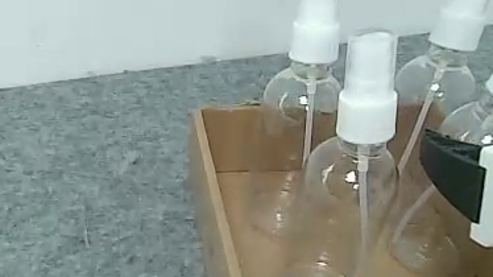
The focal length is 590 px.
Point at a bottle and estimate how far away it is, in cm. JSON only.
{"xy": [348, 190], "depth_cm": 25.6}
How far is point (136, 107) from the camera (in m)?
0.454
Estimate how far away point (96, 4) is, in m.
0.452
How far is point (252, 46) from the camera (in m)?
0.513
